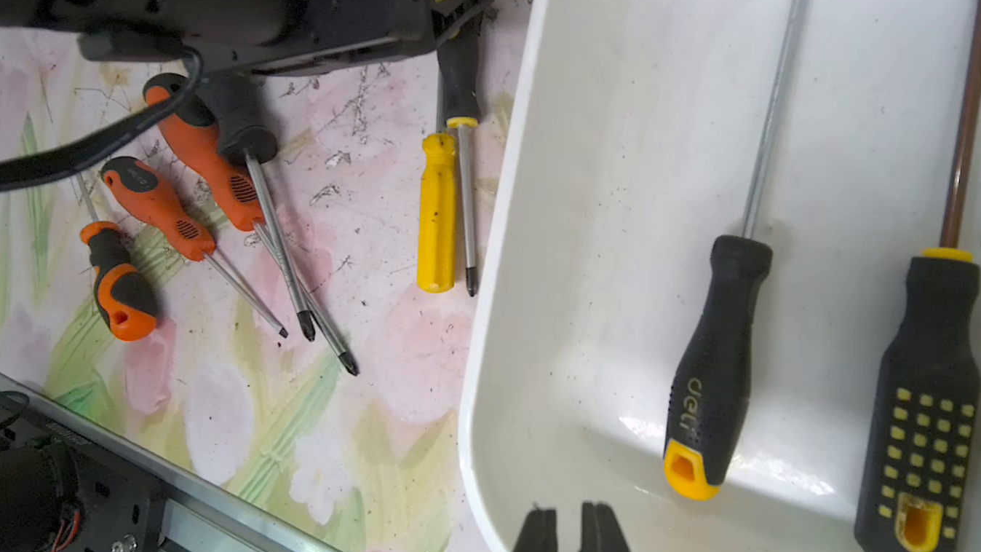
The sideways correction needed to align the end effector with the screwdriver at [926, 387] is 0.11 meters right.
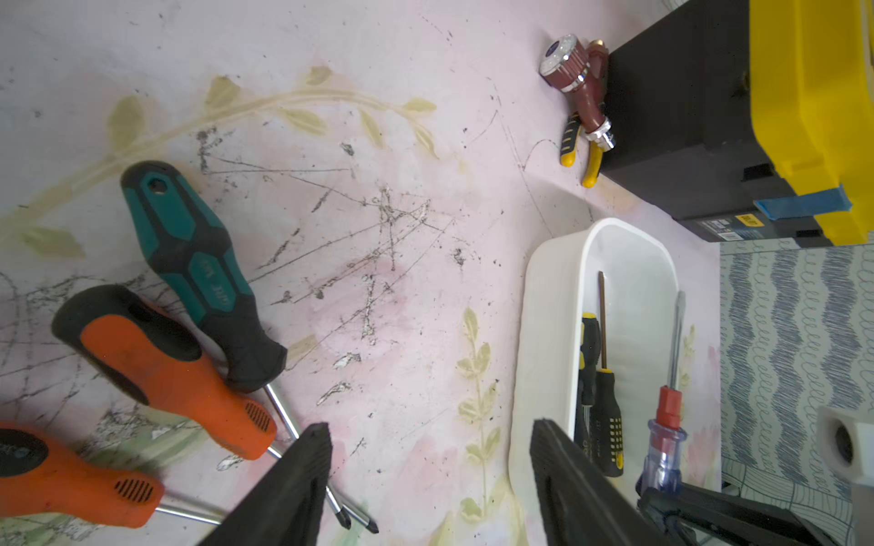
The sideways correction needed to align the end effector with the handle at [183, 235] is 0.11 meters left.
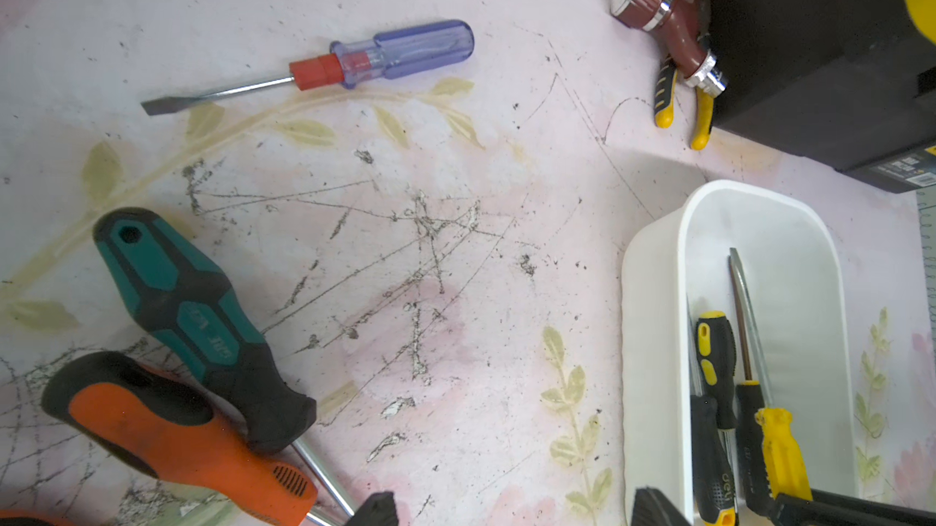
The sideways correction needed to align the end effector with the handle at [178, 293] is 0.13 meters left.
